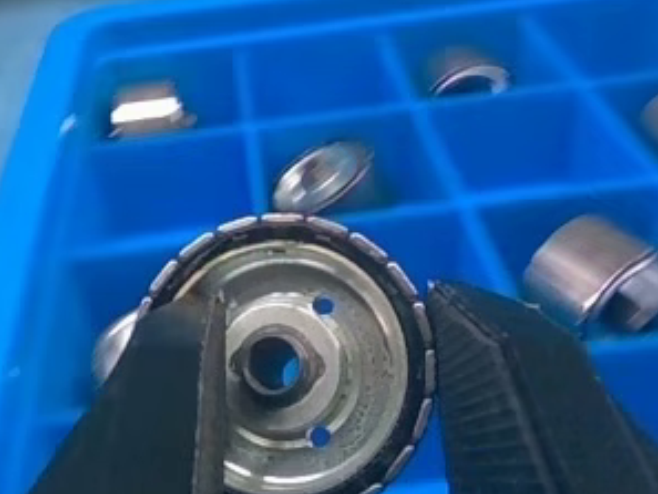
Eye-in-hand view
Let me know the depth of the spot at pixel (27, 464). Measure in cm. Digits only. 15.4
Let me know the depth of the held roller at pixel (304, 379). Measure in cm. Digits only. 10.7
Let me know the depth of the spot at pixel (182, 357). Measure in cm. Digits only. 8.0
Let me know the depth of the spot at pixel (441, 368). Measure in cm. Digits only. 9.9
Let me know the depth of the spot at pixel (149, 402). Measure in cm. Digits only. 7.3
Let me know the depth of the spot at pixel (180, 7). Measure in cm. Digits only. 31.0
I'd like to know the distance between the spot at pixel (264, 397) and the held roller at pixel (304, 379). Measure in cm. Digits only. 0.5
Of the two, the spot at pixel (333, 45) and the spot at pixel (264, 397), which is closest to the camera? spot at pixel (264, 397)
